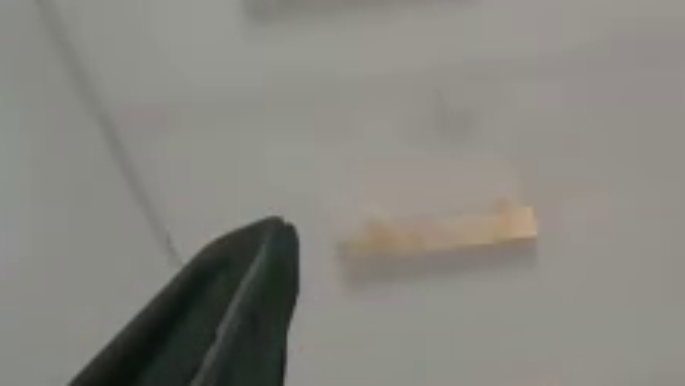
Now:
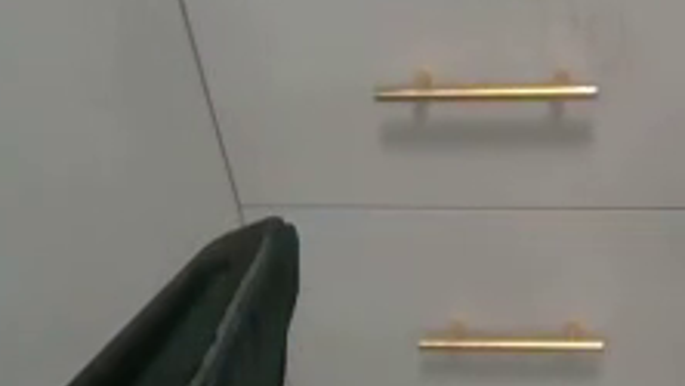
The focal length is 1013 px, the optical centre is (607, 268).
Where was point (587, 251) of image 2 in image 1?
[547, 339]
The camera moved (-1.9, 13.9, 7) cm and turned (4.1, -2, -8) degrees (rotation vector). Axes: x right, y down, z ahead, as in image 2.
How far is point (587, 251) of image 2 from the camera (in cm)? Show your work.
In image 1: (547, 339)
Lens distortion: small
Without the rotation = (547, 339) rotated by (-4.1, 2, 8) degrees = (568, 405)
Shift in y = 405 - 251 = 154 px
Pixels from centre = 405 - 268 = 137 px
Depth = (focal length × move down - pixels from centre × move ahead) / shift = (1013 × 13.9 - 137 × 7) / 154 = (14080.7 - 959) / 154 = 13121.7 / 154 = 85.2 cm
